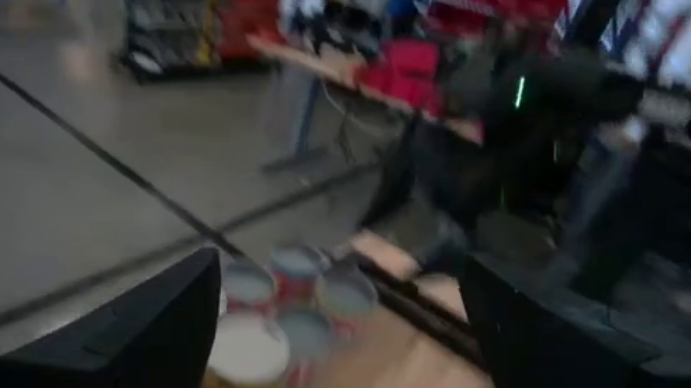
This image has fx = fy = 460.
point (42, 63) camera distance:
139in
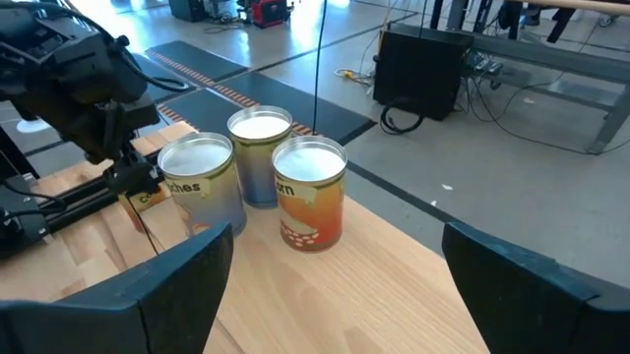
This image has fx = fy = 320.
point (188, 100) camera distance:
106in
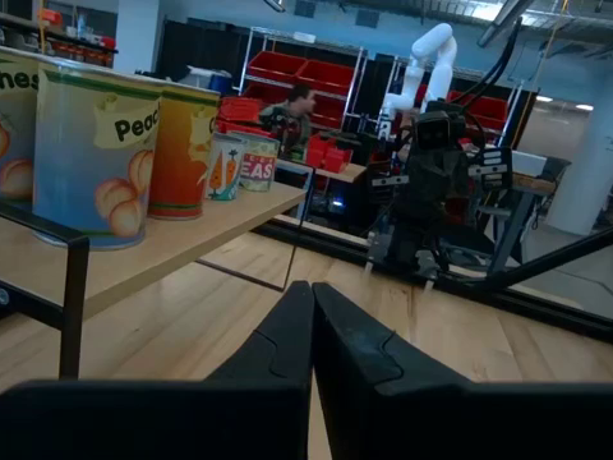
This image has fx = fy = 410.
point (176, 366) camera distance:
15in
